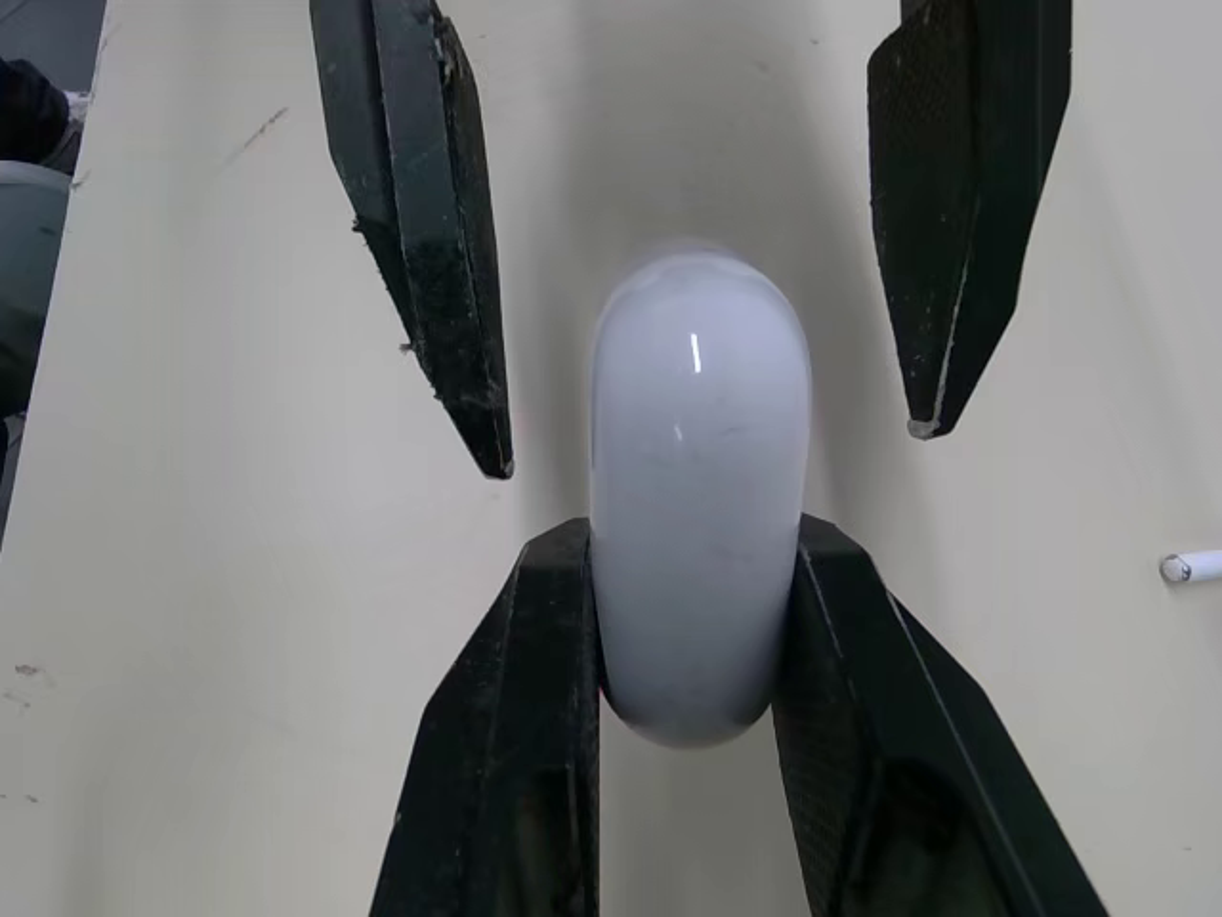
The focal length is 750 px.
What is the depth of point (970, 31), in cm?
8.2
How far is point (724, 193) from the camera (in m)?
0.189
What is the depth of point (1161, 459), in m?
0.175
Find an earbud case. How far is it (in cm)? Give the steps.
Pixel: (697, 497)
Endpoints: (590, 496), (802, 501)
Apparent size = sqrt((802 - 590)^2 + (501 - 496)^2) = 212 px
Real size ≈ 2.1 cm
Distance from the camera = focal length * real size / apparent size = 750 * 2.1 / 212 = 7.4 cm
